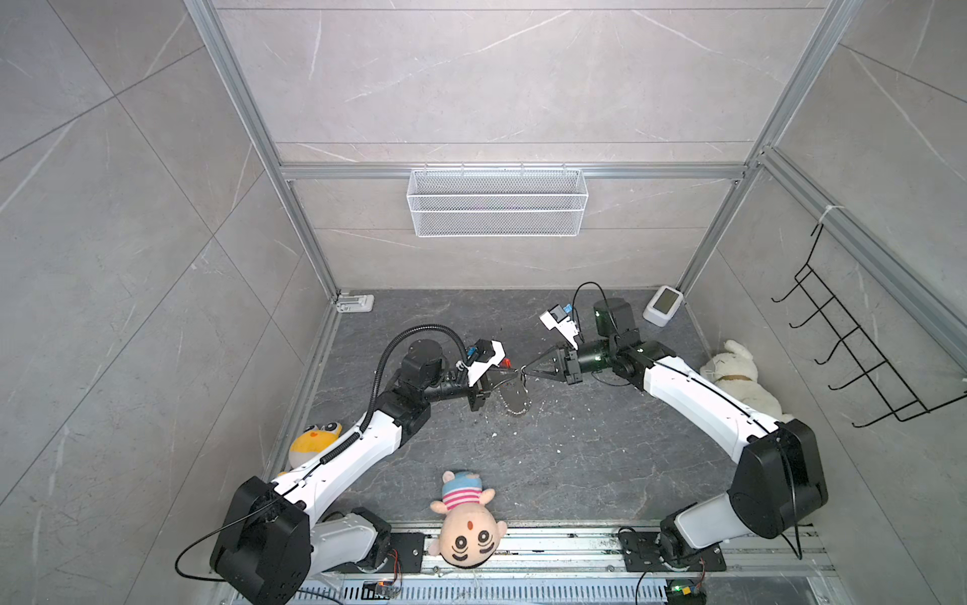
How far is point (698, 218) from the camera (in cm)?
106.5
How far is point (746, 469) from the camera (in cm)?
44.5
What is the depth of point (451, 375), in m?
0.662
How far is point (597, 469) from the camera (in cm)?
86.8
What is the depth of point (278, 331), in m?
0.973
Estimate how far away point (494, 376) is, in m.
0.679
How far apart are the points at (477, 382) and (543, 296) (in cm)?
63.8
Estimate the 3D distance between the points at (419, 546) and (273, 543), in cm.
43.0
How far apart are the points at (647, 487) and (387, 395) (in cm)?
62.7
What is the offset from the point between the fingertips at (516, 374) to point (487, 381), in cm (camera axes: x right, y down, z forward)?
-5.7, 0.6, -5.7
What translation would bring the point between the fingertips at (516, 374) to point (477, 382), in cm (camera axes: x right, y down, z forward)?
-7.6, 0.4, -7.0
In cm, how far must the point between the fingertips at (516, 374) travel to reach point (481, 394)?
10.4
